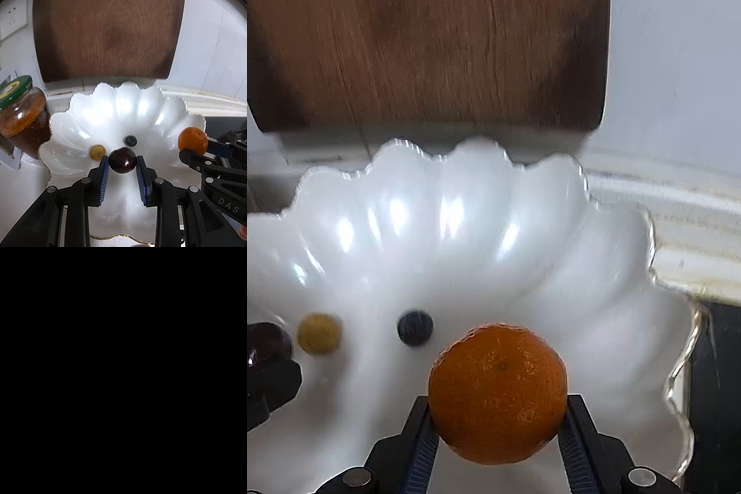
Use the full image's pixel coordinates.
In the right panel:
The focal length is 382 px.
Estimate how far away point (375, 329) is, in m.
0.233
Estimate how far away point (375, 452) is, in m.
0.089
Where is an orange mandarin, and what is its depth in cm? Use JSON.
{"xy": [497, 402], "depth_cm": 10.1}
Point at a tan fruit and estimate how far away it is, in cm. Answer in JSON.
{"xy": [319, 334], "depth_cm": 21.4}
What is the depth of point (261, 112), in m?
0.232
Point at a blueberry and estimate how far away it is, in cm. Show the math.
Location: (414, 327)
Edge pixels: (415, 309), (415, 348)
Span in the image = 348 - 309 = 39 px
Real span ~ 2.2 cm
Distance from the camera = focal length * real span / span in the image = 382 * 2.2 / 39 = 21.5 cm
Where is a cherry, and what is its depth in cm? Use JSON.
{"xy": [262, 348], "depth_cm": 12.8}
